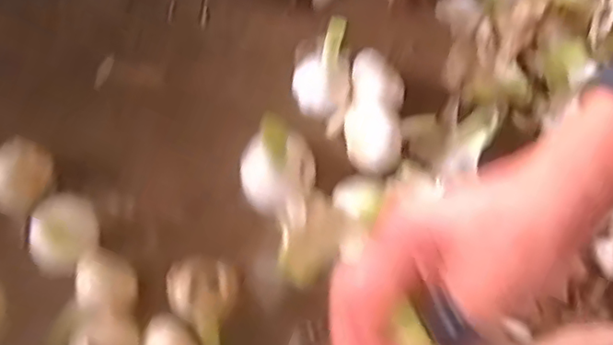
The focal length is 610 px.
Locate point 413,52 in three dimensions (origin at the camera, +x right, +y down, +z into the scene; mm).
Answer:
(86, -96, 489)

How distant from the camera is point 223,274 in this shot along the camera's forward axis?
39.8 centimetres

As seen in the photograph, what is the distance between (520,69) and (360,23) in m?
0.128

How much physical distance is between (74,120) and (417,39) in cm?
27.7

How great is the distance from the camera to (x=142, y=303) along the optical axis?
0.412m

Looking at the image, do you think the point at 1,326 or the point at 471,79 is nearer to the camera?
the point at 1,326

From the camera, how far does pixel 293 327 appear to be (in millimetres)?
426

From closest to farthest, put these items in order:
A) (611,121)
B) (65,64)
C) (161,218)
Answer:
(611,121) → (161,218) → (65,64)

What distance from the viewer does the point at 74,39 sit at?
0.481m

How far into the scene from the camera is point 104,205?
0.431 meters

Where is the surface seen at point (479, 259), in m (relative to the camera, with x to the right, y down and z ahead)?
(0.068, 0.034, 0.246)

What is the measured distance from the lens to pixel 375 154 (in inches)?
16.91

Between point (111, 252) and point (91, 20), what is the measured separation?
192 mm

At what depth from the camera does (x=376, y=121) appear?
1.417ft

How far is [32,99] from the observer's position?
0.468 m

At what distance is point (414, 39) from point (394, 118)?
0.297 feet

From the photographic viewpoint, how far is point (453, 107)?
46.4cm

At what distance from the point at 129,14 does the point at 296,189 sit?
0.207 m

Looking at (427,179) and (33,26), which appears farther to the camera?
(33,26)

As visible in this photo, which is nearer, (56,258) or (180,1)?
(56,258)

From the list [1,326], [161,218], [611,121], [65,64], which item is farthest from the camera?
[65,64]

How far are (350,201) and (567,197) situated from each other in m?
0.190

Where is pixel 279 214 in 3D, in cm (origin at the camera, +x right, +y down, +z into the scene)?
(-1.9, 2.9, 41.9)
